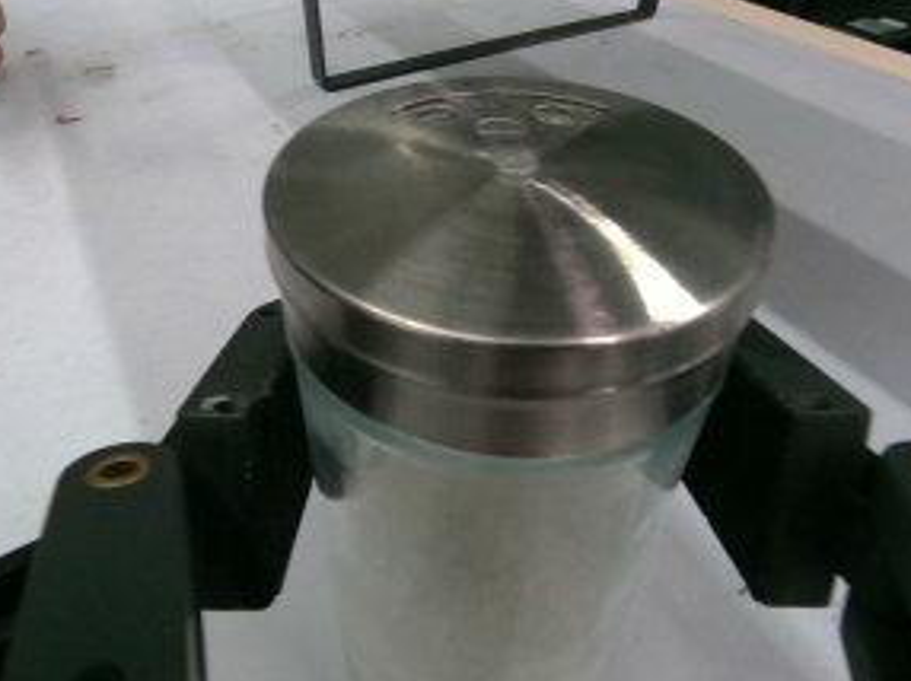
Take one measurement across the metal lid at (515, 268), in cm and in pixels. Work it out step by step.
Physical size ~ 4.3 cm
Edge pixels: (272, 268), (762, 268)
Size in pixels = 762 - 272 = 490 px
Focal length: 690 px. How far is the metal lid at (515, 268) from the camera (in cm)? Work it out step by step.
Distance from the camera = focal length * physical size / size in pixels = 690 * 4.3 / 490 = 6.1 cm
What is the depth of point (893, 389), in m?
0.18
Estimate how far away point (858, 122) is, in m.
0.30
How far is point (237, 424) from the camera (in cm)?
7.1
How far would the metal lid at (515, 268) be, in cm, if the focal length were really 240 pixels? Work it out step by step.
Distance from the camera = focal length * physical size / size in pixels = 240 * 4.3 / 490 = 2.1 cm
